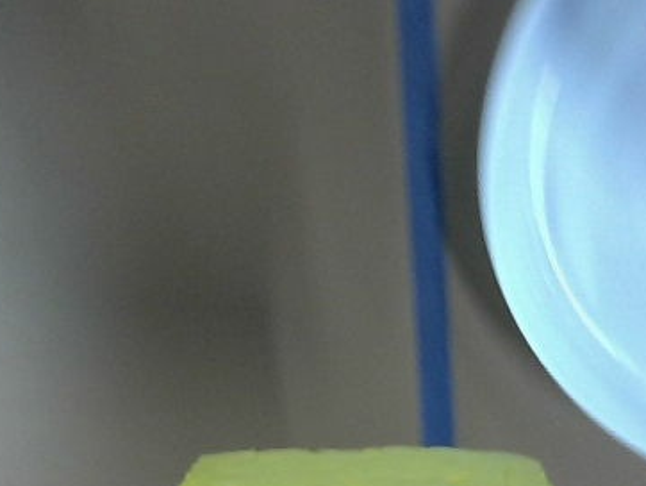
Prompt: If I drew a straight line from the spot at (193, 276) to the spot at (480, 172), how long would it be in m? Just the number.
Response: 0.093

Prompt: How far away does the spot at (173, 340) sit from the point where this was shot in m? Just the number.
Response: 0.263

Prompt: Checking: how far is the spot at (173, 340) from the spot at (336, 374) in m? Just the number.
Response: 0.054

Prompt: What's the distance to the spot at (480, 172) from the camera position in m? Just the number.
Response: 0.224

